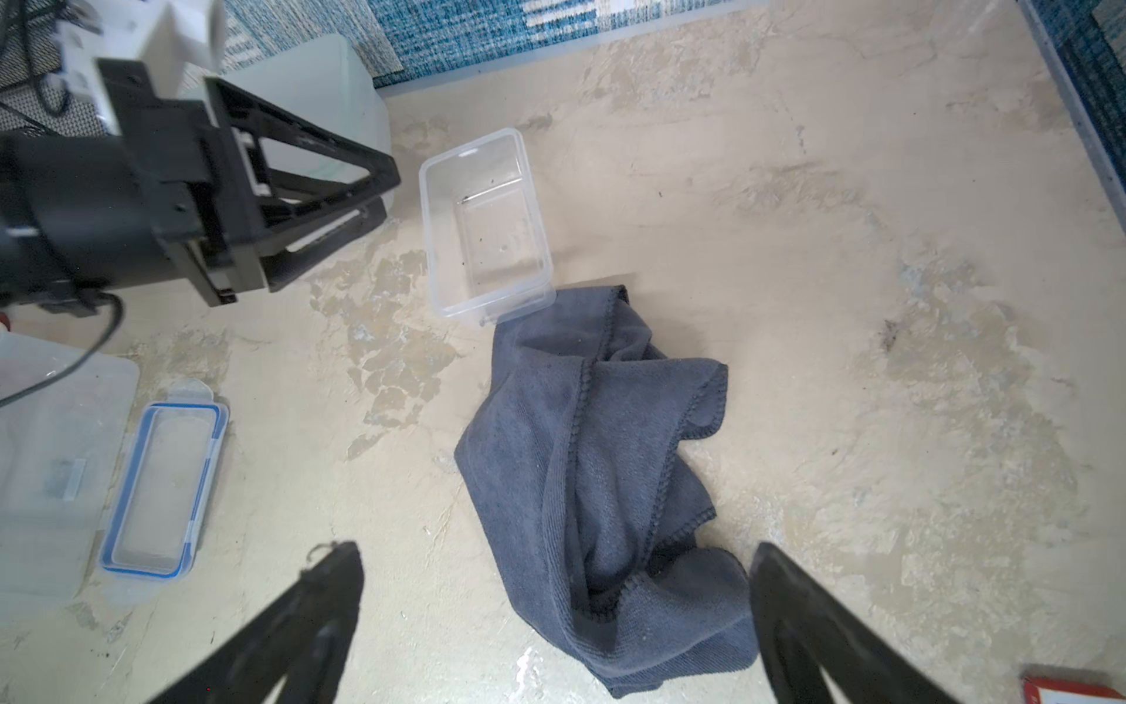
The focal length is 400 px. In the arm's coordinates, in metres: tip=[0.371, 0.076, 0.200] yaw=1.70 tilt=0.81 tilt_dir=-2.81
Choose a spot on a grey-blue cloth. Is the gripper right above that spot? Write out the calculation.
Grey-blue cloth: pixel (584, 463)
Going straight down, the gripper lands at: (608, 529)
Gap right in the image ≈ -0.011 m
Gap up in the image ≈ 0.033 m
Image right, in the arm's axes = (cos(yaw), sin(yaw)) = (cos(1.70), sin(1.70)) = (-0.129, 0.992)
Image up, in the arm's axes = (-sin(yaw), cos(yaw)) = (-0.992, -0.129)
Move = gap right × image right + gap up × image up = -0.011 × (-0.129, 0.992) + 0.033 × (-0.992, -0.129) = (-0.031, -0.015) m
Target = tip + move = (0.371, 0.076) + (-0.031, -0.015) = (0.340, 0.061) m
Length of the move = √((-0.031)² + (-0.015)²) = 0.034 m
Lined up (within 0.02 m)? 0.034 ≥ 0.02, so no
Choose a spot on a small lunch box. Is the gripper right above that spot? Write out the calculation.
Small lunch box: pixel (488, 225)
Going straight down, the gripper lands at: (608, 529)
Gap right in the image ≈ -0.102 m
Gap up in the image ≈ 0.225 m
Image right, in the arm's axes = (cos(yaw), sin(yaw)) = (cos(1.70), sin(1.70)) = (-0.129, 0.992)
Image up, in the arm's axes = (-sin(yaw), cos(yaw)) = (-0.992, -0.129)
Move = gap right × image right + gap up × image up = -0.102 × (-0.129, 0.992) + 0.225 × (-0.992, -0.129) = (-0.210, -0.130) m
Target = tip + move = (0.371, 0.076) + (-0.210, -0.130) = (0.161, -0.054) m
Length of the move = √((-0.210)² + (-0.130)²) = 0.247 m
Lined up (within 0.02 m)? 0.247 ≥ 0.02, so no
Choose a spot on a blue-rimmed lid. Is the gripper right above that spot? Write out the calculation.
Blue-rimmed lid: pixel (165, 488)
Going straight down, the gripper lands at: (608, 529)
Gap right in the image ≈ -0.395 m
Gap up in the image ≈ 0.017 m
Image right, in the arm's axes = (cos(yaw), sin(yaw)) = (cos(1.70), sin(1.70)) = (-0.129, 0.992)
Image up, in the arm's axes = (-sin(yaw), cos(yaw)) = (-0.992, -0.129)
Move = gap right × image right + gap up × image up = -0.395 × (-0.129, 0.992) + 0.017 × (-0.992, -0.129) = (0.034, -0.394) m
Target = tip + move = (0.371, 0.076) + (0.034, -0.394) = (0.405, -0.318) m
Length of the move = √(0.034² + (-0.394)²) = 0.395 m
Lined up (within 0.02 m)? 0.395 ≥ 0.02, so no
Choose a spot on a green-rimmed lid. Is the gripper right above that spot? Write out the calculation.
Green-rimmed lid: pixel (324, 91)
Going straight down, the gripper lands at: (608, 529)
Gap right in the image ≈ -0.219 m
Gap up in the image ≈ 0.307 m
Image right, in the arm's axes = (cos(yaw), sin(yaw)) = (cos(1.70), sin(1.70)) = (-0.129, 0.992)
Image up, in the arm's axes = (-sin(yaw), cos(yaw)) = (-0.992, -0.129)
Move = gap right × image right + gap up × image up = -0.219 × (-0.129, 0.992) + 0.307 × (-0.992, -0.129) = (-0.276, -0.257) m
Target = tip + move = (0.371, 0.076) + (-0.276, -0.257) = (0.095, -0.181) m
Length of the move = √((-0.276)² + (-0.257)²) = 0.377 m
Lined up (within 0.02 m)? 0.377 ≥ 0.02, so no
